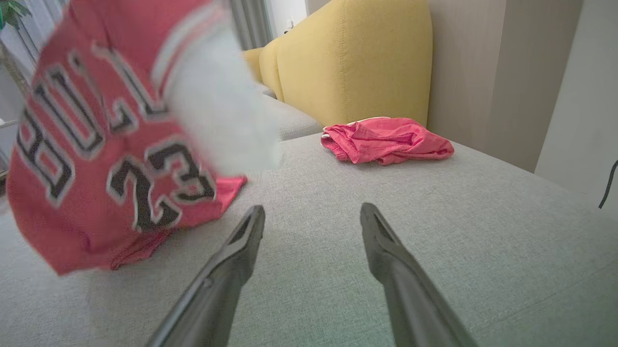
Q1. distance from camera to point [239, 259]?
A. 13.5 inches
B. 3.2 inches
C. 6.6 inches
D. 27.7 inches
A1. B. 3.2 inches

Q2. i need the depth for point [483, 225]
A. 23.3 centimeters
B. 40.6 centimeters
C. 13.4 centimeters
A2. A. 23.3 centimeters

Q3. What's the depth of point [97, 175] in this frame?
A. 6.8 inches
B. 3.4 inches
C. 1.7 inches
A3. A. 6.8 inches

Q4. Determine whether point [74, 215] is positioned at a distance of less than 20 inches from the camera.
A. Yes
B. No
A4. A. Yes

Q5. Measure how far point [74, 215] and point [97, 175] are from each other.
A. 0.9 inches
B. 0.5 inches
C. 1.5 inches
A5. C. 1.5 inches

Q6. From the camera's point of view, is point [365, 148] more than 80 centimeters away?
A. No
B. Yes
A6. A. No

